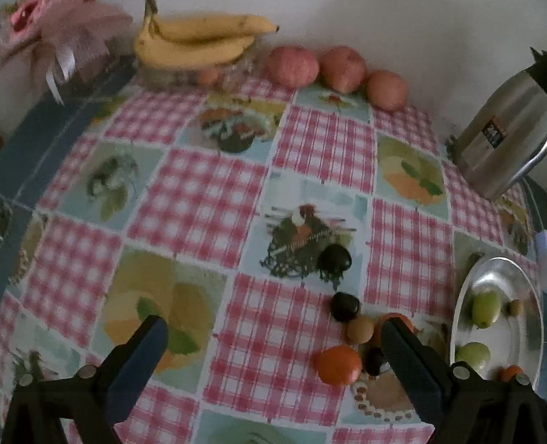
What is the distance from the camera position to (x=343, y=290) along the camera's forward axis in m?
0.23

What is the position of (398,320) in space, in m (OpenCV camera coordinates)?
(0.054, 0.041, 0.094)

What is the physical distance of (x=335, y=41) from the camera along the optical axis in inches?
13.35

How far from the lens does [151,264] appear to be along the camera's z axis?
0.22m

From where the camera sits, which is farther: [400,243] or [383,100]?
[383,100]

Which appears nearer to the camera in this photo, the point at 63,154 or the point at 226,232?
the point at 226,232

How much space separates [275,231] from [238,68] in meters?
0.23

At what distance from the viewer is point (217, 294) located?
0.22 m

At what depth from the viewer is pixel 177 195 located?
0.849ft

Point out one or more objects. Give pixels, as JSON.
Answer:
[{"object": "bowl", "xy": [534, 303]}, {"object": "pink bouquet", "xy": [51, 24]}]

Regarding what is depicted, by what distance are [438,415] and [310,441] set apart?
0.18 meters

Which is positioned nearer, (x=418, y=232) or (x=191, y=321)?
(x=191, y=321)

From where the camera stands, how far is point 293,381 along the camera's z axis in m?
0.19

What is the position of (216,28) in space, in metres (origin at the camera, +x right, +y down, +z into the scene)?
(-0.082, -0.286, 0.288)

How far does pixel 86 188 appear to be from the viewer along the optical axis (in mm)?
252

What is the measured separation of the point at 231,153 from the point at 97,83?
35.5 cm

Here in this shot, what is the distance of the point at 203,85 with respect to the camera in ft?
1.10

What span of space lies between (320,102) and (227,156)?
176 millimetres
